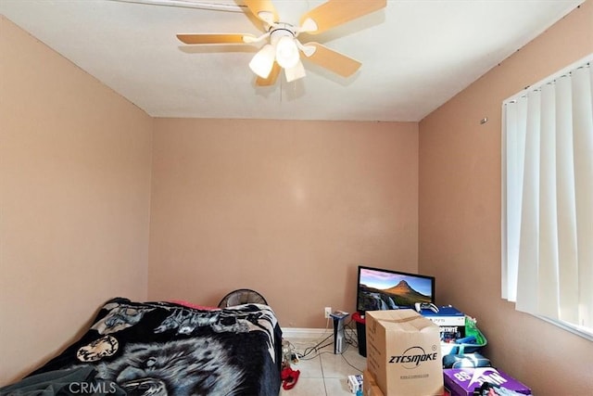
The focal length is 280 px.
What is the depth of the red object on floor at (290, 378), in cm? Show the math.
Edge pixels: (288, 366), (288, 390)
Real span ≈ 20.1 cm
Span in the image = 390 - 366 = 24 px
Distance = focal length * real span / span in the image = 280 * 20.1 / 24 = 234.5 cm
